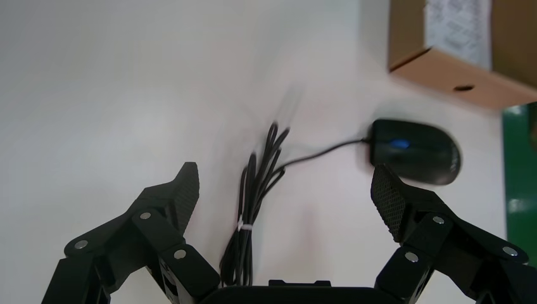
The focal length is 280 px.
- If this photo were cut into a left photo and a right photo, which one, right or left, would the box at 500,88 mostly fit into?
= right
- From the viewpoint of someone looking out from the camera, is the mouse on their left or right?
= right
